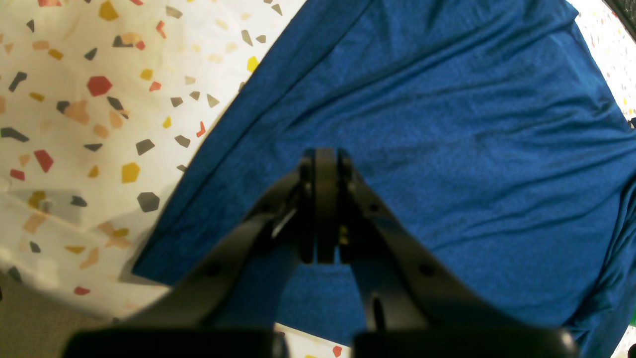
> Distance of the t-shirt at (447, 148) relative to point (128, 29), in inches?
11.0in
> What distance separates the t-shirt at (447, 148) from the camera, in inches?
10.5in
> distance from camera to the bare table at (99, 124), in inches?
7.2in
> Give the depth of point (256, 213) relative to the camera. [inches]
3.4in
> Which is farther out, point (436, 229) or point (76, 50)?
point (436, 229)
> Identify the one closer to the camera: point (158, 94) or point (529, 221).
point (158, 94)
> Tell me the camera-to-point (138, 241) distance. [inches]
7.5in
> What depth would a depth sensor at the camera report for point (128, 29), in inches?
7.3in
